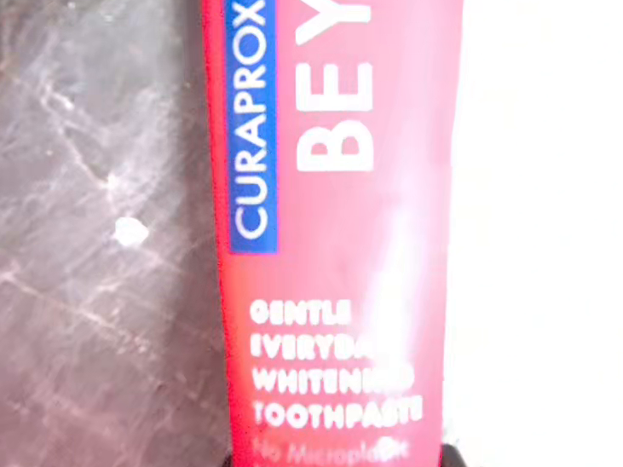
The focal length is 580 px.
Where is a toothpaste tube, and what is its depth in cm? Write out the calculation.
Position in the image: (331, 176)
Endpoints: (216, 224), (449, 211)
Apparent size = sqrt((449 - 216)^2 + (224 - 211)^2) = 233 px
Actual size ≈ 3.1 cm
Depth = focal length * actual size / apparent size = 580 * 3.1 / 233 = 7.7 cm
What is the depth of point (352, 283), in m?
0.07
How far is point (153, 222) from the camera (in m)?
0.09
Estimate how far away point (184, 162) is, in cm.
9.3
